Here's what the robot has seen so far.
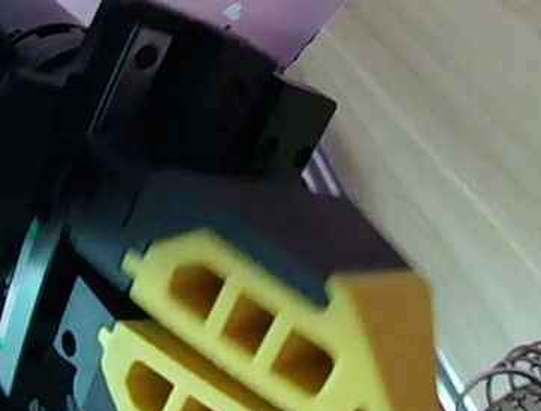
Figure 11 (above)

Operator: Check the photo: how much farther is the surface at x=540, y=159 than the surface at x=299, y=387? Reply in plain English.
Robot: Depth-wise, the surface at x=540, y=159 exceeds the surface at x=299, y=387 by 35.5 centimeters.
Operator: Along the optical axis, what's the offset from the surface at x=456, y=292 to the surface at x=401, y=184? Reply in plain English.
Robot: Subtracting the depth of the surface at x=456, y=292 from that of the surface at x=401, y=184 gives 7.7 centimeters.
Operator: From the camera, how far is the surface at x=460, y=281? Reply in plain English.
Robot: By my estimate, the surface at x=460, y=281 is 48.1 centimeters from the camera.
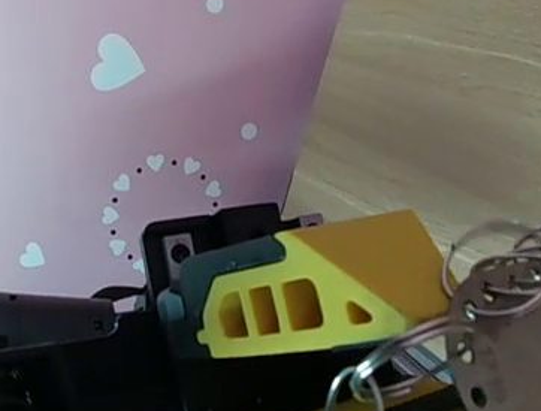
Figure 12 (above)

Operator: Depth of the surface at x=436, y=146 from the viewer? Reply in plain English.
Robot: From the lens, the surface at x=436, y=146 is about 58.5 centimeters away.
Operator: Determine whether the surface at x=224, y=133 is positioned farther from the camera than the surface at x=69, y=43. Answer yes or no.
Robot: Yes
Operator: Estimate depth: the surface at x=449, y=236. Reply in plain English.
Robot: The distance from the camera to the surface at x=449, y=236 is 55.9 centimeters.
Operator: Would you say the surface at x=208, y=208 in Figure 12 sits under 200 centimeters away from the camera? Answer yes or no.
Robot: Yes
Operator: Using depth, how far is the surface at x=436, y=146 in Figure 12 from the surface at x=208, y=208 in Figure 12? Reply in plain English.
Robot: Measured in 3D, the distance from the surface at x=436, y=146 in Figure 12 to the surface at x=208, y=208 in Figure 12 is 37.2 centimeters.
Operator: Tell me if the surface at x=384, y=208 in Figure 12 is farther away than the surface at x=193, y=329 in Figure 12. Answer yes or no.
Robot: Yes
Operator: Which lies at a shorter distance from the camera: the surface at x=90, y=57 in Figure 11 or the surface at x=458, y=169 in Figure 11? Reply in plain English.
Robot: Weighing the surface at x=90, y=57 in Figure 11 against the surface at x=458, y=169 in Figure 11 for camera distance, the nearer is the surface at x=90, y=57 in Figure 11.
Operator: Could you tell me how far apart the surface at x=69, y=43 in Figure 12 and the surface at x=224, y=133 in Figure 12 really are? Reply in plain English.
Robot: Taking depth into account, the surface at x=69, y=43 in Figure 12 and the surface at x=224, y=133 in Figure 12 are 24.1 centimeters apart.
